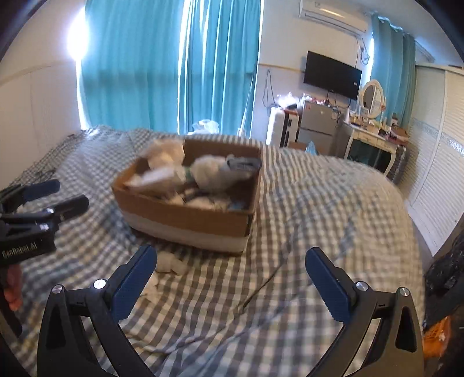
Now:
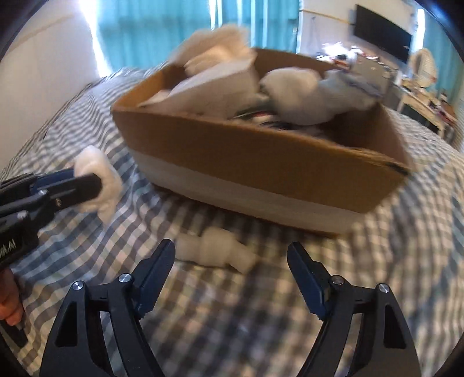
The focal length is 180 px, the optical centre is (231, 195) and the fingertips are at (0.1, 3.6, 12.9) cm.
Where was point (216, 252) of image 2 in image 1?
[165, 264]
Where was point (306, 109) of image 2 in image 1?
[212, 184]
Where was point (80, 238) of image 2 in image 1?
[80, 248]
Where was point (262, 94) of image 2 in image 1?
[190, 177]
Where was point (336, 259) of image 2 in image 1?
[236, 267]
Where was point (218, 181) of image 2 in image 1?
[165, 226]
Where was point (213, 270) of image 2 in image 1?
[164, 274]
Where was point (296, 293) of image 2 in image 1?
[210, 283]
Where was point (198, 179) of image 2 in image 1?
[156, 225]
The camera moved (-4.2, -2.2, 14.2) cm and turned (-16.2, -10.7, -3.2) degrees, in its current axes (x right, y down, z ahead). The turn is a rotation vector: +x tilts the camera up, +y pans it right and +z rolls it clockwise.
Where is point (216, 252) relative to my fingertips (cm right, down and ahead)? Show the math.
Same point in image 1: (165, 264)
Lens distortion: too large to triangulate
Depth ≈ 13.1 cm
Right of the camera ≈ -1.2 cm
Down from the camera ≈ 4.3 cm
Offset = (right, down, depth) - fingertips = (-1.2, 4.3, 13.1) - (0.1, 3.6, 12.9) = (-1.3, 0.7, 0.2) cm
Between the fingers? yes
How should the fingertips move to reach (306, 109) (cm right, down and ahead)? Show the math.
Same point in image 1: (212, 184)
Lens distortion: too large to triangulate
Depth ≈ 14.2 cm
Right of the camera ≈ 6.9 cm
Down from the camera ≈ -7.9 cm
Offset = (right, down, depth) - fingertips = (6.9, -7.9, 14.2) - (0.1, 3.6, 12.9) = (6.8, -11.5, 1.3) cm
Between the fingers? no
